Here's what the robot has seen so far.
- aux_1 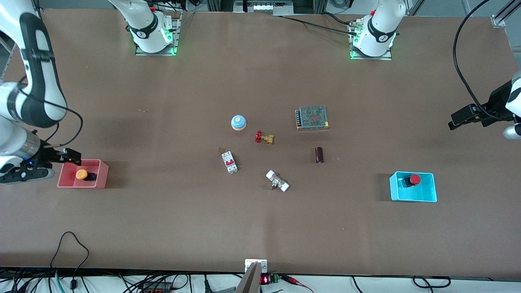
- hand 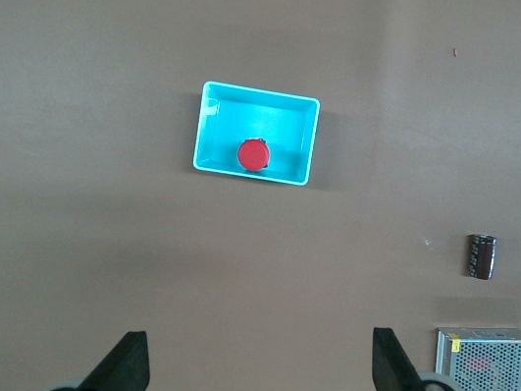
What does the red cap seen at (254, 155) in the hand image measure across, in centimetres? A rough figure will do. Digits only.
4
